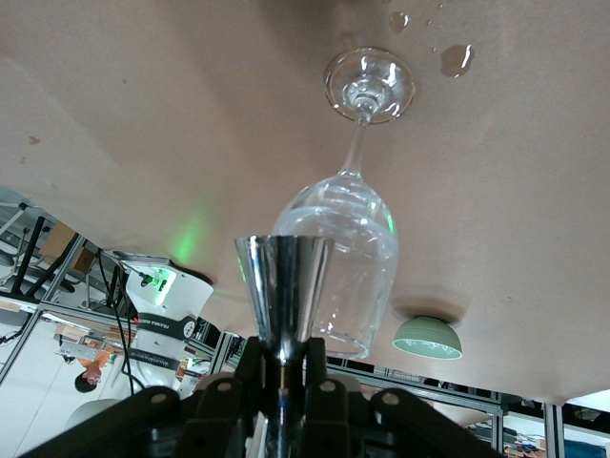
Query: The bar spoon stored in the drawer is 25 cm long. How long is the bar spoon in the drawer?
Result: The bar spoon is 25 cm long.
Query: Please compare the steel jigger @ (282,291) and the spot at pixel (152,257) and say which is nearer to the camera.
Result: The steel jigger @ (282,291)
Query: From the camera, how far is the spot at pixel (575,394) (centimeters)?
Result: Approximately 100.9 cm
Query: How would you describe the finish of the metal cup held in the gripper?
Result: Shiny
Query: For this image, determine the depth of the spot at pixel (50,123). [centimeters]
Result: Approximately 43.0 cm
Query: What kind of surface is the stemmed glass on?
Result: It is on a plain beige tabletop with a few wet spots.
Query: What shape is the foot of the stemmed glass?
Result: Round
